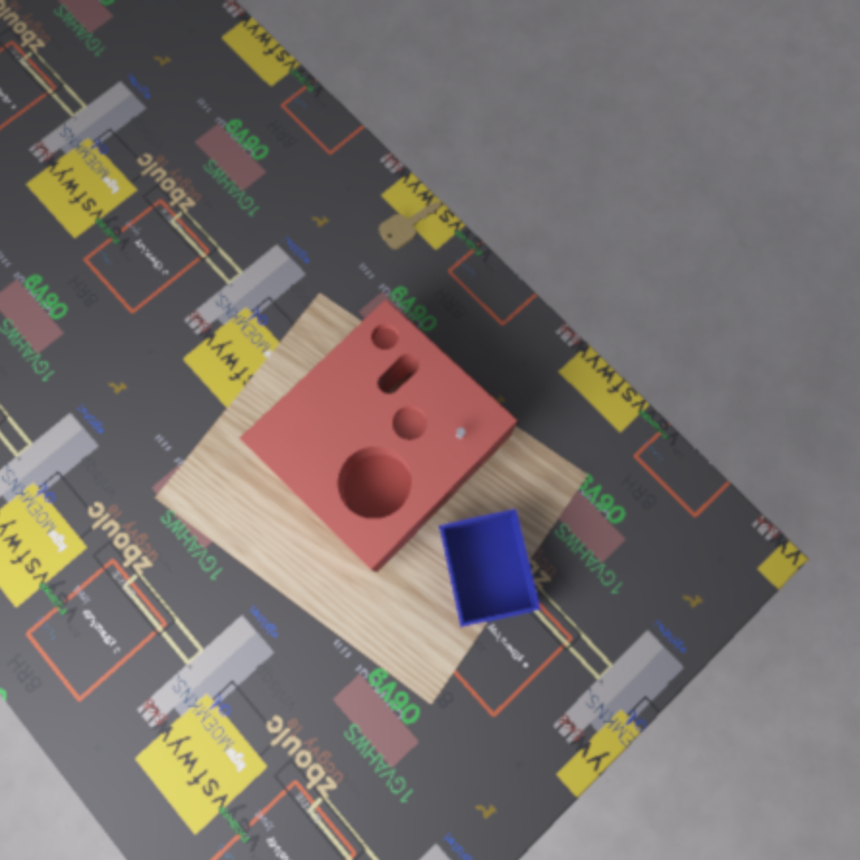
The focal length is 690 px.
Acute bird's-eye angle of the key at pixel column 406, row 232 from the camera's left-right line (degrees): 35 deg
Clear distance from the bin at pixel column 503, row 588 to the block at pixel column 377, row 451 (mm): 10mm
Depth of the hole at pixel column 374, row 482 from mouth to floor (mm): 29mm
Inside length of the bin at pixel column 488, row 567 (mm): 67mm
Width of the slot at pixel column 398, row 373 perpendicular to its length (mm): 17mm
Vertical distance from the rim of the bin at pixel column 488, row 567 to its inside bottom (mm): 23mm
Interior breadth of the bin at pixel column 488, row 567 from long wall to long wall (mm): 52mm
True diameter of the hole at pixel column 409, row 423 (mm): 25mm
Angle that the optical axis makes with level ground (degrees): 76 deg
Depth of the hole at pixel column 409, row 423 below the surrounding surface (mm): 8mm
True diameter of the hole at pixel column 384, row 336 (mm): 20mm
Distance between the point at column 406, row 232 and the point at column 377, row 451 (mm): 191mm
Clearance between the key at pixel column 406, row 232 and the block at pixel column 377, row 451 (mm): 65mm
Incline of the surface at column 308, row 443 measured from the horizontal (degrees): 0 deg
